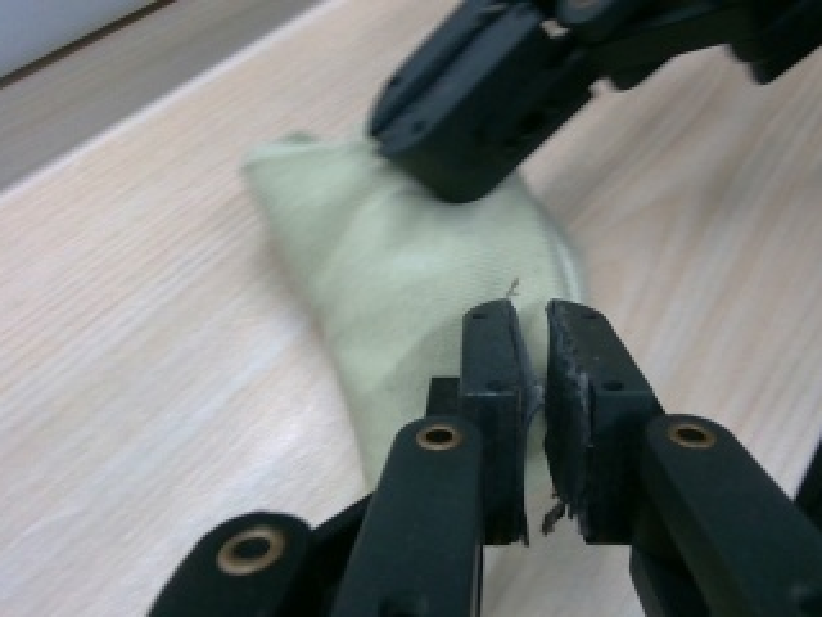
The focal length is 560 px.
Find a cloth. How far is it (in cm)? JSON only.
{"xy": [399, 258], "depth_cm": 10.1}
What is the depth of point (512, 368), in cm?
7.6
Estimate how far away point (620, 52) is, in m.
0.10
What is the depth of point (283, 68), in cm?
17.2
